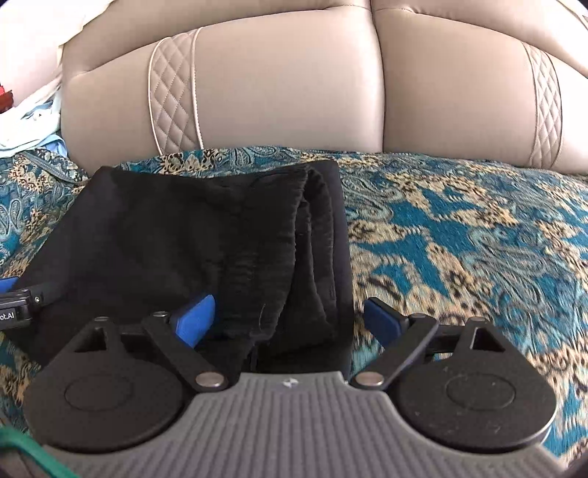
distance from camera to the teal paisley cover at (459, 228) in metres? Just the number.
0.209
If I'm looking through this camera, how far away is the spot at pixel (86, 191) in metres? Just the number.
0.217
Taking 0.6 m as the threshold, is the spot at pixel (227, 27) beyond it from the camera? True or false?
False
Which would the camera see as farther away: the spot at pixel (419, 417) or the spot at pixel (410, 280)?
spot at pixel (410, 280)
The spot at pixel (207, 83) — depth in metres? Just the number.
0.362
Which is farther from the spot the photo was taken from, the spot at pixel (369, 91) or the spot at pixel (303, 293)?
spot at pixel (369, 91)
